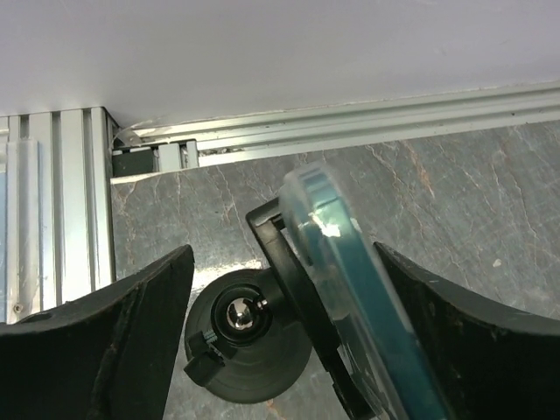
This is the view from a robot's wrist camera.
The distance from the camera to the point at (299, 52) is 33 centimetres.
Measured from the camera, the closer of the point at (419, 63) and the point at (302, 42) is the point at (302, 42).
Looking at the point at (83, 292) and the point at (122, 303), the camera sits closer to the point at (122, 303).
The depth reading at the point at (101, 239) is 32 centimetres.
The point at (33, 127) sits 34 centimetres from the camera.
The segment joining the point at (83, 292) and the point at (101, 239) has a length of 5 centimetres.
